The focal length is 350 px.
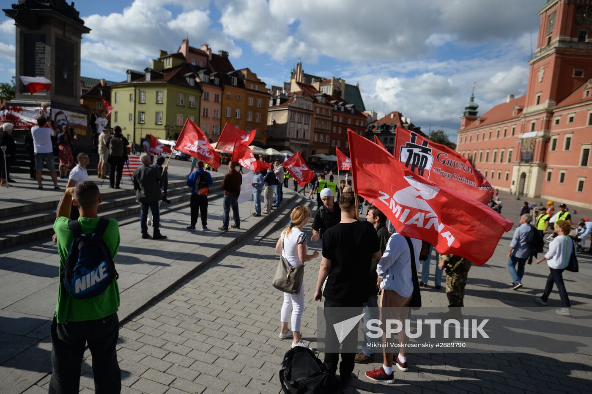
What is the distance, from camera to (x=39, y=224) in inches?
313

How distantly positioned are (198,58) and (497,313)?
200ft

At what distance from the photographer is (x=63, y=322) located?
2.66m

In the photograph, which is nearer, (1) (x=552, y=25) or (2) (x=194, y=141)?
(2) (x=194, y=141)

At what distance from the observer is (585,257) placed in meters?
14.4

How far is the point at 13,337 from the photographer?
12.8 ft

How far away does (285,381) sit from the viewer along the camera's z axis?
11.3 ft

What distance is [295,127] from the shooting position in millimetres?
67938

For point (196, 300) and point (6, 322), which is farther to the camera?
point (196, 300)

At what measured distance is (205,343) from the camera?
4441 millimetres

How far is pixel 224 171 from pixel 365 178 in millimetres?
28810

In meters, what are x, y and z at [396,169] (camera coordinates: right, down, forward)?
(1.25, -0.34, 4.30)

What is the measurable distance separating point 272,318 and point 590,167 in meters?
49.9

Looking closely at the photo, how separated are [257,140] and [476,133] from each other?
161 ft

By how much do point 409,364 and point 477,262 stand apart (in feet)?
5.86

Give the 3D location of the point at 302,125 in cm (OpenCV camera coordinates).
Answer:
(140, -1434, 6912)

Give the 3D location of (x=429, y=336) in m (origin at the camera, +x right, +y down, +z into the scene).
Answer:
(2.09, 2.18, 5.41)

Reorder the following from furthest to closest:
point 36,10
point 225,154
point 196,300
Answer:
point 225,154 → point 36,10 → point 196,300

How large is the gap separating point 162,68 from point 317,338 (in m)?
60.8

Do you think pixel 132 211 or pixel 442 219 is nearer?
pixel 442 219

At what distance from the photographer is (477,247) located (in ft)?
12.3

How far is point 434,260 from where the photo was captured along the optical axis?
1064 cm

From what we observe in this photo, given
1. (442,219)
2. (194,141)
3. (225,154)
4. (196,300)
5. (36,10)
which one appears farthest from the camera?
(225,154)
